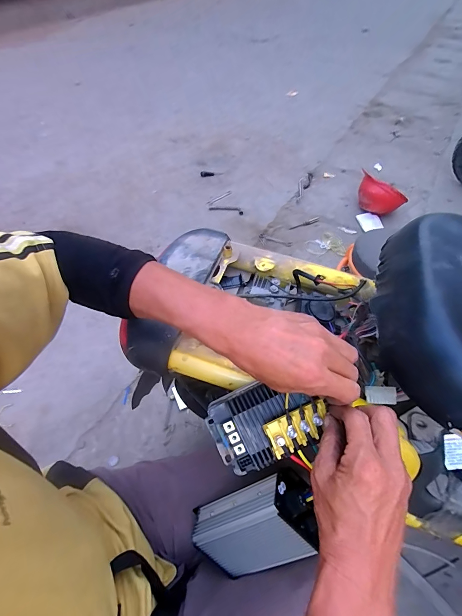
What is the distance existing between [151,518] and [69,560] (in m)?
0.210

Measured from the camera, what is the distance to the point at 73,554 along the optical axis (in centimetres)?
29.8

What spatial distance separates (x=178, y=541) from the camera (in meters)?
0.472

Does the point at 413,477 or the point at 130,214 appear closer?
the point at 413,477

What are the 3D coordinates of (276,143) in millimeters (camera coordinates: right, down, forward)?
(277, -991, 1916)

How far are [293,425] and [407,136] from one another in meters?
2.349

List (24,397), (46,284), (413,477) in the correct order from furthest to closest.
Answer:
(24,397) → (413,477) → (46,284)

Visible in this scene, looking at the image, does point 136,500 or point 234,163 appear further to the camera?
point 234,163

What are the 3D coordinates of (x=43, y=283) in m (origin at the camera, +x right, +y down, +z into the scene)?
(-0.190, -0.025, 0.322)

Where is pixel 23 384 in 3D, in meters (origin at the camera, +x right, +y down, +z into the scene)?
(-0.639, 0.237, 0.979)

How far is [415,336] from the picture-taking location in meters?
0.307

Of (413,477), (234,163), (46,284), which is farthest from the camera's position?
(234,163)

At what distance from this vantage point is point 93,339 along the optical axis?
41.30 inches

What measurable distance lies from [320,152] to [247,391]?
188.6 centimetres

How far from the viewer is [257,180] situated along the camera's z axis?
1705mm

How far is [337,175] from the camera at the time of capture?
1744 mm

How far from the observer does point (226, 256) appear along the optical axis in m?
0.541

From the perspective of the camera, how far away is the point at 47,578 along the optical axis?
0.254 meters

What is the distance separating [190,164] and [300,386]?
66.43 inches

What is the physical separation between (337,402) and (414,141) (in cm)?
228.4

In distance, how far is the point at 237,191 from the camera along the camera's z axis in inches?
63.91

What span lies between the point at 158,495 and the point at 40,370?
0.704 meters

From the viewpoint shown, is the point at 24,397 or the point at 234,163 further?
the point at 234,163
